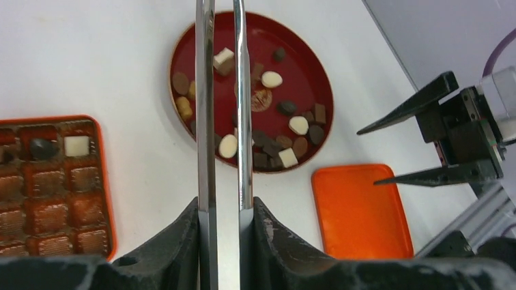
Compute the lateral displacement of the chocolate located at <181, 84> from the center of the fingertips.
That's 7.3 cm left.
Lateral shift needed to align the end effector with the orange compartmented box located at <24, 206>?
Looks like 24.5 cm left.
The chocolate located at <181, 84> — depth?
45.7 cm.
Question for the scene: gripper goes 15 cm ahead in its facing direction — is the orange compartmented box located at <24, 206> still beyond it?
no
